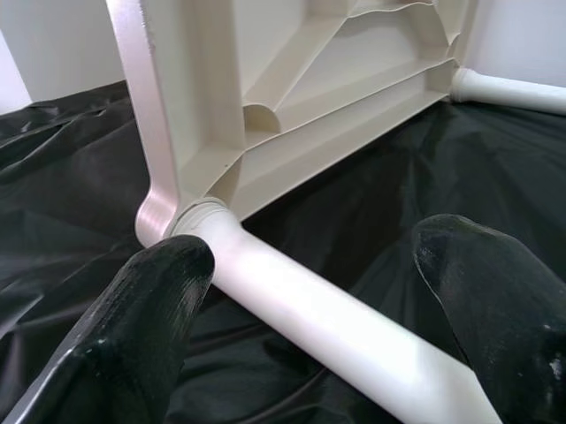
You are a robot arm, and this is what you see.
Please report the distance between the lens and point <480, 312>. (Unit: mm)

71 mm

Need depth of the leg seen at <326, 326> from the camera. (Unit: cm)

17.7 cm

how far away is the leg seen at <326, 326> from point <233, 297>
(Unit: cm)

6.1 cm

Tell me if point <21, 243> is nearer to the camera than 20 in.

Yes

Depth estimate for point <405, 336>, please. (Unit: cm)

16.7 cm

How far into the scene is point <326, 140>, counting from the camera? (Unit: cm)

33.6 cm

